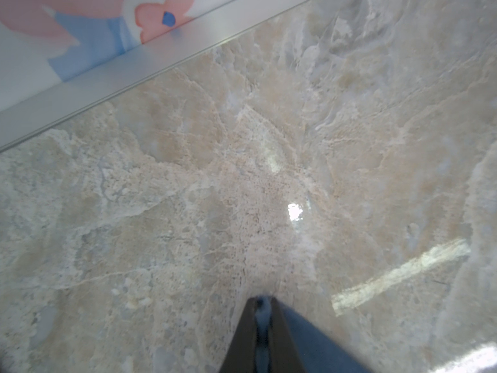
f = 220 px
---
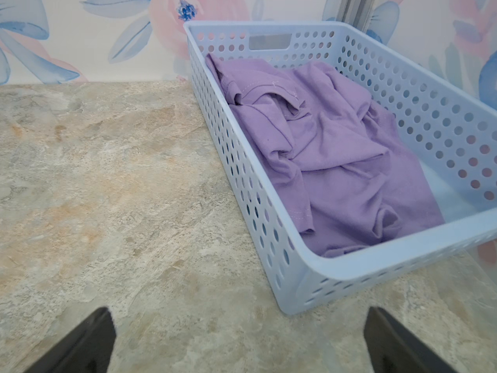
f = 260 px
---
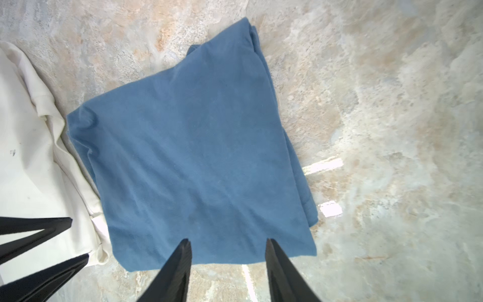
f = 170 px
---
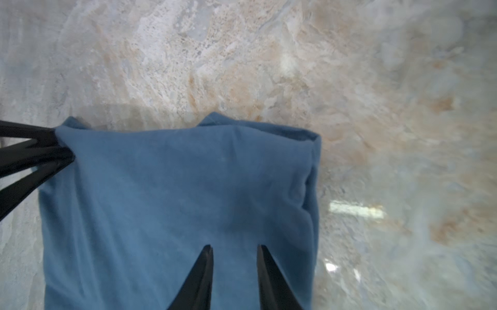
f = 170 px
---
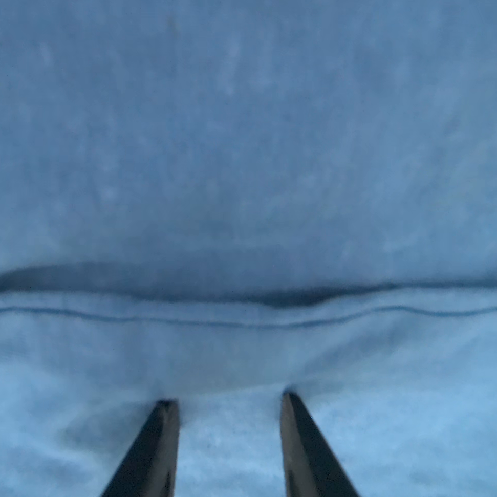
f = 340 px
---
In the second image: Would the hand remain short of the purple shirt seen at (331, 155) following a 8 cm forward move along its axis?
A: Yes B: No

A

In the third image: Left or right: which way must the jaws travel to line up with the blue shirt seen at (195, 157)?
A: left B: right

A

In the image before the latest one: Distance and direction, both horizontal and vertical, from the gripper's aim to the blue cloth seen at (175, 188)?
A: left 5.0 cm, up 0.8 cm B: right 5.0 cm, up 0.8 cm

A

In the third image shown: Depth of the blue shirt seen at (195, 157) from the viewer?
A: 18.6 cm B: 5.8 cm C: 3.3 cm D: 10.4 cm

A

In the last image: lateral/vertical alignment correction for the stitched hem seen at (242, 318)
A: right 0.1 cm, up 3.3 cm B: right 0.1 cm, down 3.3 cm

A

